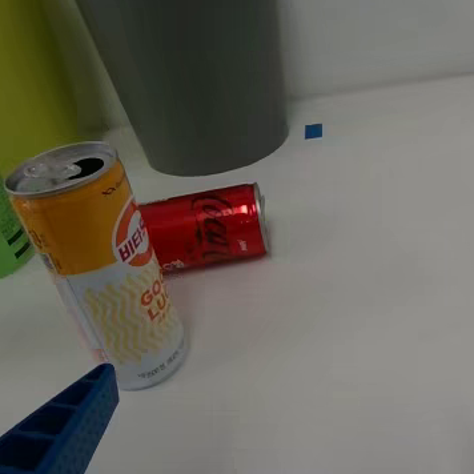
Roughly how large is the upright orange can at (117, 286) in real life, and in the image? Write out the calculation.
Actual span ≈ 13.9 cm
Endpoints: (50, 151), (164, 379)
Apparent span = √((164 − 50)² + (379 − 151)²) = 255 px
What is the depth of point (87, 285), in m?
0.252
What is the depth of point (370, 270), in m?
0.360
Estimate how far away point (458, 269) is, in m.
0.349
